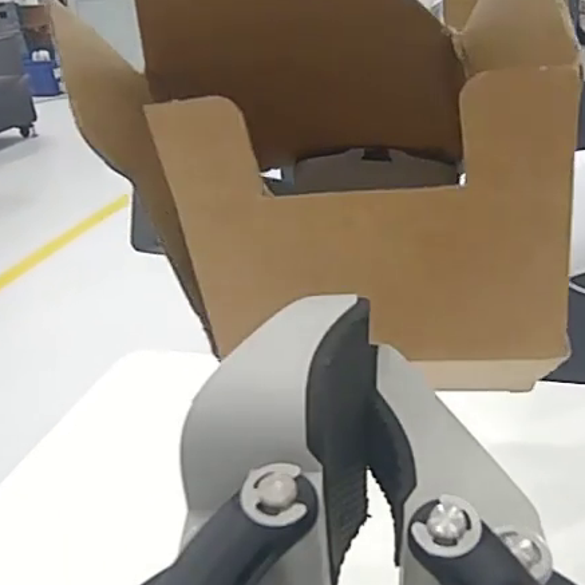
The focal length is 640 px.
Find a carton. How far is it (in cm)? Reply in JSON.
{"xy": [366, 121], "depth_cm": 17.0}
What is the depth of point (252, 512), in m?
0.088
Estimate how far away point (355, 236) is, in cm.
14.3
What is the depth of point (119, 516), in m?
0.578
